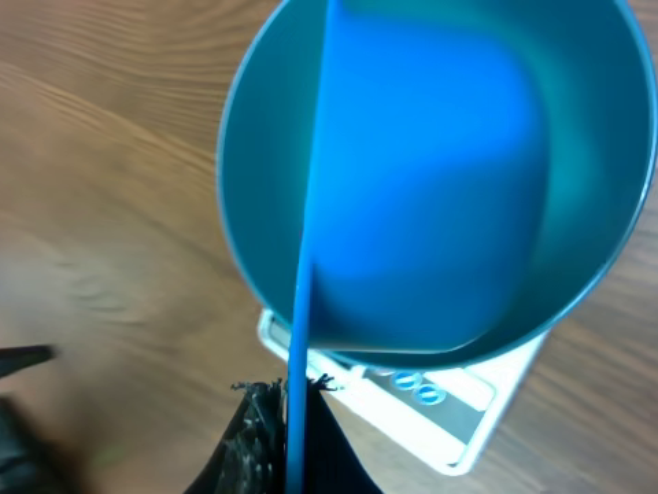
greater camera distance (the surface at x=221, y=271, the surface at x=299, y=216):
surface at x=221, y=271
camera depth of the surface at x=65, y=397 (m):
0.45
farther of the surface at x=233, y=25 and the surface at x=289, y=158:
surface at x=233, y=25
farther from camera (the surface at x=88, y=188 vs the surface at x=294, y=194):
surface at x=88, y=188
